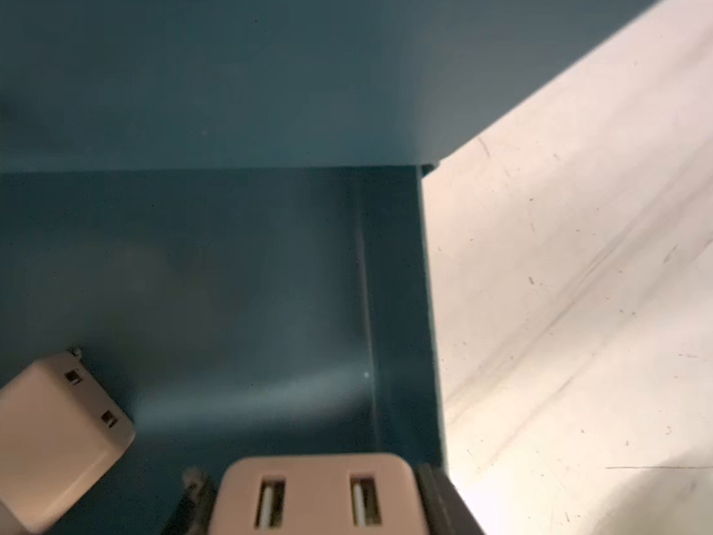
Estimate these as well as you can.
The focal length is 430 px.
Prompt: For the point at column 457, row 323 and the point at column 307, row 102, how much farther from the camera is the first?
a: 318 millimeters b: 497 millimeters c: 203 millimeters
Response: c

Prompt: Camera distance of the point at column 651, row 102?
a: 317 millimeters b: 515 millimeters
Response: a

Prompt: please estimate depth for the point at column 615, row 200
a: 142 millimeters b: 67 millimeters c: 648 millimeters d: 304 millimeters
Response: d

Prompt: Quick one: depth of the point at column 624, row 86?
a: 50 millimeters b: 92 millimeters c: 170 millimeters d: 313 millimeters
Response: d

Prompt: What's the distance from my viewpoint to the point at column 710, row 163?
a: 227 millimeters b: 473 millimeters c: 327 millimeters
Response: c

